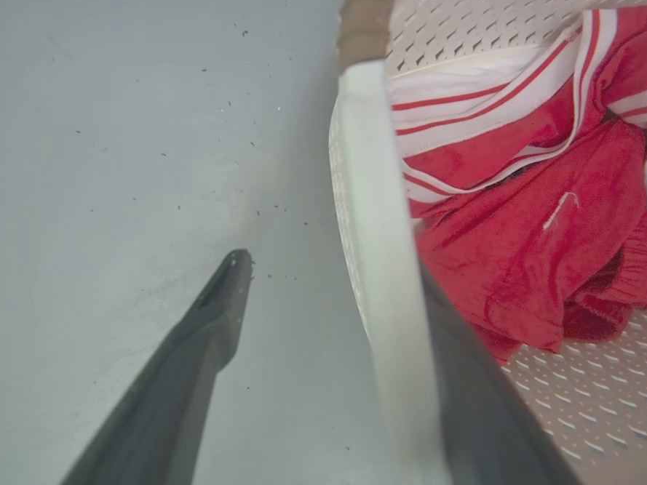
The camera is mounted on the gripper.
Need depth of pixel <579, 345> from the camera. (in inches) 9.1 inches
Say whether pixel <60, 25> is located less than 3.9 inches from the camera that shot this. no
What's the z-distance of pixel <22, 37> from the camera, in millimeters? 221 millimeters
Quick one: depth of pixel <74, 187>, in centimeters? 23.5 centimeters
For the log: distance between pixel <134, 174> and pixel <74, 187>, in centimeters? 4.0 centimeters
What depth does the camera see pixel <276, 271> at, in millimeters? 254 millimeters
